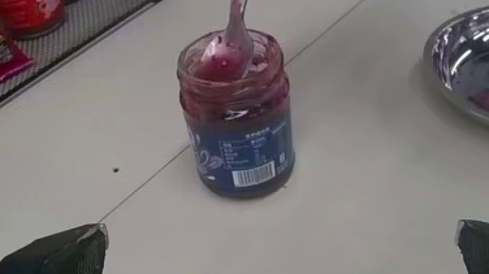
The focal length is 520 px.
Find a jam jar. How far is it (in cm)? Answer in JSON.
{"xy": [237, 120], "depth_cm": 25.1}
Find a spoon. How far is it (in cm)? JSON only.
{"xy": [229, 55], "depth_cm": 25.2}
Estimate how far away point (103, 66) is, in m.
0.413
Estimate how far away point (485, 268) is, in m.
0.092
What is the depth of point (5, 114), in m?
0.384
